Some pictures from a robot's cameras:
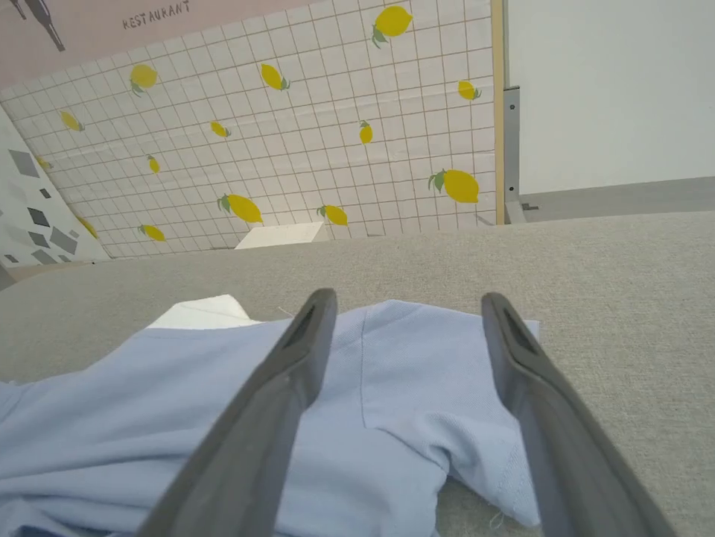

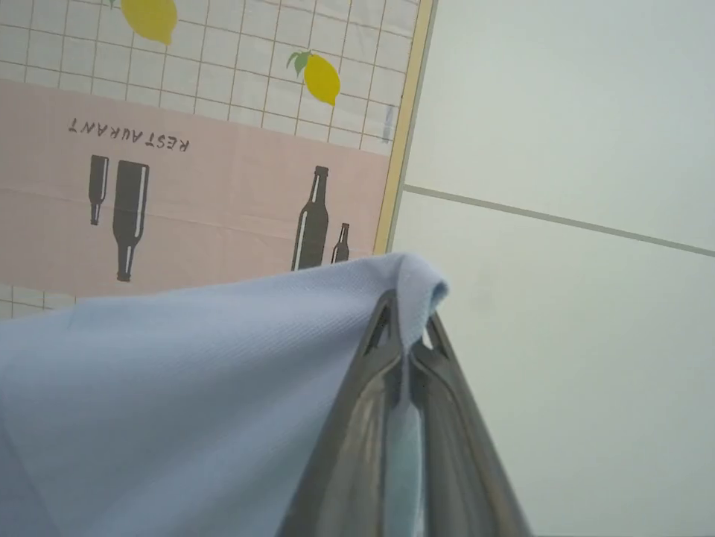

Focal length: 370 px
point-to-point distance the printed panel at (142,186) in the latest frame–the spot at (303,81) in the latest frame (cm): 29.5
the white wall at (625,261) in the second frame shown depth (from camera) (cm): 78.5
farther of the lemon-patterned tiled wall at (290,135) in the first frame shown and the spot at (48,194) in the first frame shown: spot at (48,194) in the first frame shown
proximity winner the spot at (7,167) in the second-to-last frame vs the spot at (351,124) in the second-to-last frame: spot at (351,124) in the second-to-last frame
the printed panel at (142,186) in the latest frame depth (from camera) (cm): 58.7
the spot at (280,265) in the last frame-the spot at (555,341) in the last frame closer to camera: spot at (280,265) in the last frame
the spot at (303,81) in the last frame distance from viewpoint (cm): 58.0
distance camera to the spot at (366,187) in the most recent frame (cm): 59.4
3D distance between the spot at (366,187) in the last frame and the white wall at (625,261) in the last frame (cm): 64.5
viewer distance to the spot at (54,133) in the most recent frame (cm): 57.4
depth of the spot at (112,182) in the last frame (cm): 58.5
